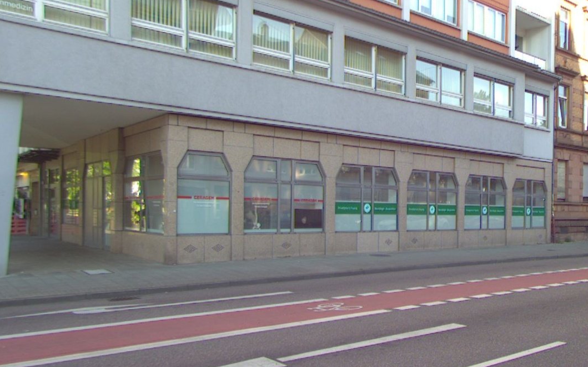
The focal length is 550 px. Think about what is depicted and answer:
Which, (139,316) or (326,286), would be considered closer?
(139,316)

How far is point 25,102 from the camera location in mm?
15118

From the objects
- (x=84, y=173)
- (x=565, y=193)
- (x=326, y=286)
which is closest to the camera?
(x=326, y=286)

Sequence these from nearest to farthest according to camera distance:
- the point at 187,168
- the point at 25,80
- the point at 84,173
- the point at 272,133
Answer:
the point at 25,80, the point at 187,168, the point at 272,133, the point at 84,173

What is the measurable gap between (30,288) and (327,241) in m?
9.21

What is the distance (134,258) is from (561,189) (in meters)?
21.1

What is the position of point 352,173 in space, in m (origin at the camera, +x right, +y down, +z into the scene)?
(2.16, -0.33, 19.82)

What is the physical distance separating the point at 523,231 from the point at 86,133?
1866 cm

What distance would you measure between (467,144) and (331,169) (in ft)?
22.4

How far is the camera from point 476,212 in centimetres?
2273

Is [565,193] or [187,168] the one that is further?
[565,193]

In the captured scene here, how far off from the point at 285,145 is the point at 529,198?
14.5 meters

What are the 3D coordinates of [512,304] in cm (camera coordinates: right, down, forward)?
(378, 201, 905)

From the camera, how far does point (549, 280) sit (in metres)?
12.2

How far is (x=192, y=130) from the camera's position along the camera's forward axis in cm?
1597

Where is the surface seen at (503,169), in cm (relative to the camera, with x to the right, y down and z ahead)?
(939, -62, 2377)

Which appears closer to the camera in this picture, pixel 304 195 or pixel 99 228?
pixel 304 195

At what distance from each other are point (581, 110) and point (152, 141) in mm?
22332

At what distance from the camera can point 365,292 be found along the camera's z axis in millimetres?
10919

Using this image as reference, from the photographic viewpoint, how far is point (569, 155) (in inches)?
1064

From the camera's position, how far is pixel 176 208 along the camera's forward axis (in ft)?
51.4

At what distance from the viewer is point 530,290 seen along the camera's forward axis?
10.5m

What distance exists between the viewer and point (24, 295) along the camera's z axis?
10728 mm
